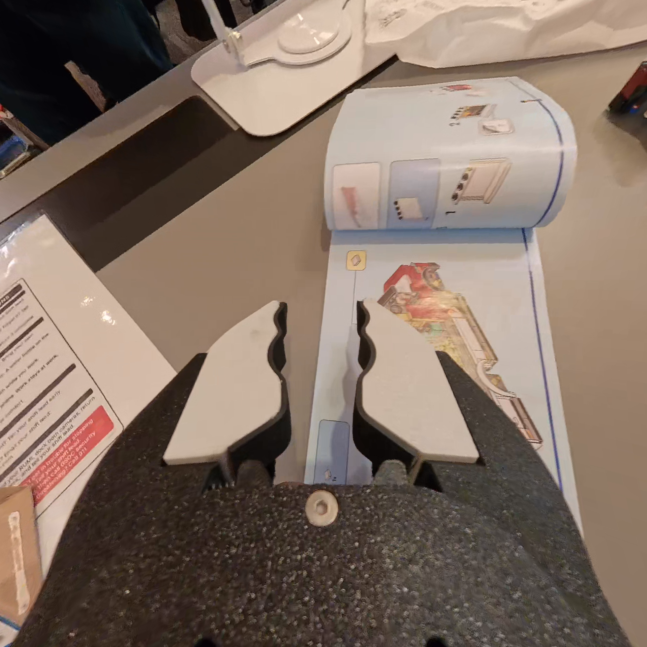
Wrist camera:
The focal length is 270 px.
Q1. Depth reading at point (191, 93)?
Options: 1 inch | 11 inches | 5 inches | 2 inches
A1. 11 inches

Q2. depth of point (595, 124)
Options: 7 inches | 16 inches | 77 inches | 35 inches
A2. 7 inches

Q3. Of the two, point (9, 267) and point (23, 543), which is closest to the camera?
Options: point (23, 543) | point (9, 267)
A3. point (23, 543)

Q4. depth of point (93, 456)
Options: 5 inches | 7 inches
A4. 7 inches

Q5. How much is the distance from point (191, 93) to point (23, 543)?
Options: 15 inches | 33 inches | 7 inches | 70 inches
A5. 15 inches

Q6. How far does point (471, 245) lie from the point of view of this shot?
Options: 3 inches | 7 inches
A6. 7 inches

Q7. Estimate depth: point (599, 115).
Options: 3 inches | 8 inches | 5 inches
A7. 8 inches

